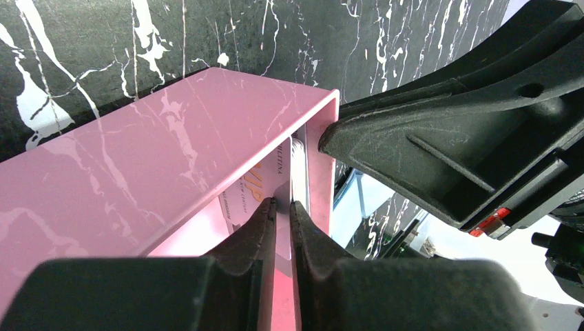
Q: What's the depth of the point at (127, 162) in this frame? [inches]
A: About 3.4 inches.
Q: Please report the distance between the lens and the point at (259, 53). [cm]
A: About 16.7 centimeters.
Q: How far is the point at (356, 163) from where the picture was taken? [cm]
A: About 12.9 centimeters.
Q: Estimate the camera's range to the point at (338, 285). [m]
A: About 0.034 meters.
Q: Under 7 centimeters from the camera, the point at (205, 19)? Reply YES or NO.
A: NO.
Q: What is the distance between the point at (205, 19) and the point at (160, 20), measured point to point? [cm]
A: About 2.2 centimeters.
